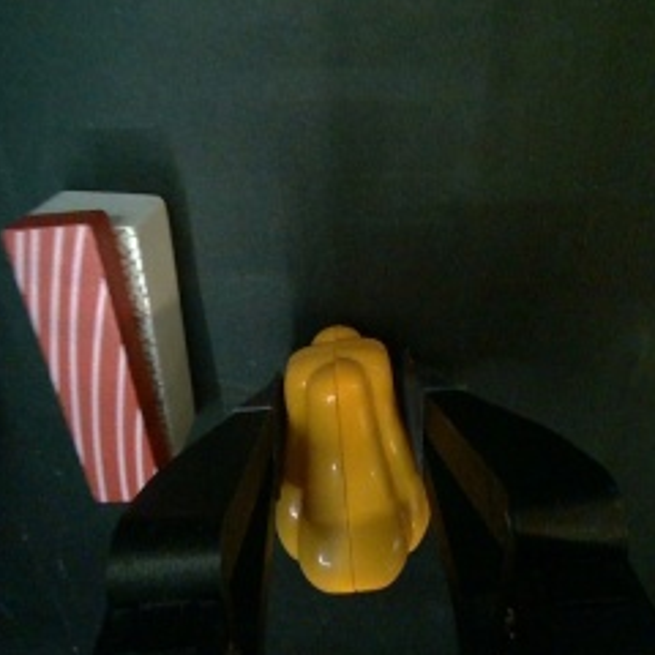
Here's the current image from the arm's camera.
Relative to the camera, point [285, 206] sits at a depth of 13.3 centimetres.
From the lens, point [110, 58] is about 12.0 centimetres away.
Point [176, 173] is at a depth of 13.3 centimetres.
Comparing point [459, 140] with point [416, 290], the object at greater depth is point [416, 290].
Judging by eye, point [588, 246] is 12.7 centimetres from the camera.
The scene depth at point [615, 413] is 15.0 centimetres.
